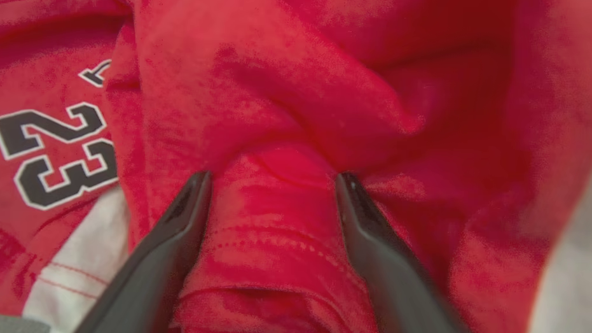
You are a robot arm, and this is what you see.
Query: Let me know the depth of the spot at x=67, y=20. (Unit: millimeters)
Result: 109
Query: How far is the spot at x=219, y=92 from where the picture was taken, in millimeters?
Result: 95
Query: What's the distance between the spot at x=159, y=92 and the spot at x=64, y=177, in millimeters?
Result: 45
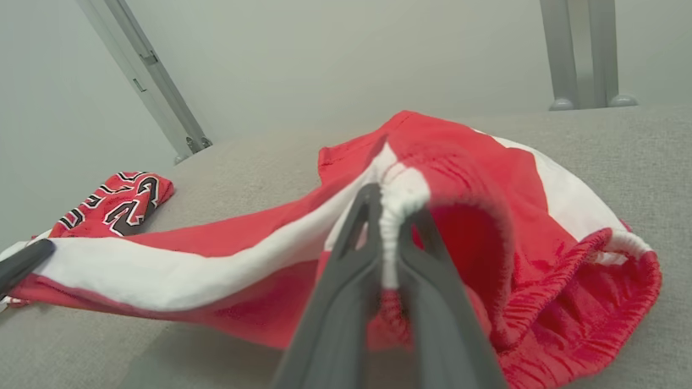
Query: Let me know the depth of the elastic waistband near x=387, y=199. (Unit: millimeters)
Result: 92
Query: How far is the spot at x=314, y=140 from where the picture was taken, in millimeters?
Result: 523
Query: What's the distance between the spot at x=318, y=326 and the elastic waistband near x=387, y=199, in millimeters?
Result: 34
